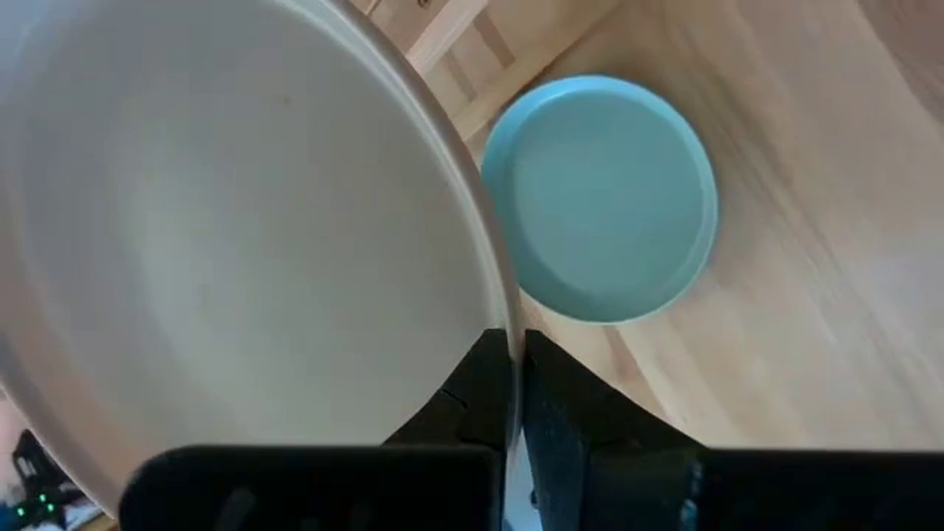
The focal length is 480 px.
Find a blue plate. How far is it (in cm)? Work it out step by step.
Pixel: (598, 176)
Endpoints: (565, 79), (646, 313)
Apparent size = √((646 - 565)² + (313 - 79)²) = 248 px
Real size ≈ 18.3 cm
Depth = focal length × real size / apparent size = 480 × 18.3 / 248 = 35.4 cm
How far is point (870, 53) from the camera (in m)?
0.250
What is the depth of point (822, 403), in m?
0.319
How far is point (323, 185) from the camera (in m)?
0.124
